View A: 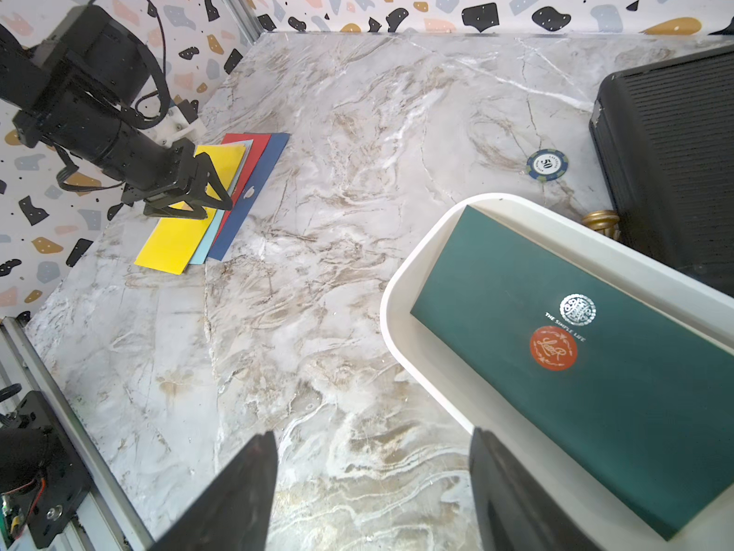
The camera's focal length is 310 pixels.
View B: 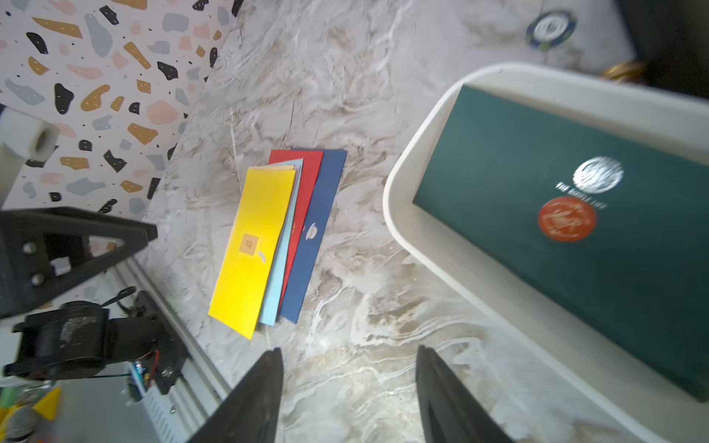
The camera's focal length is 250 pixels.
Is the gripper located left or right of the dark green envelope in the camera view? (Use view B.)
Left.
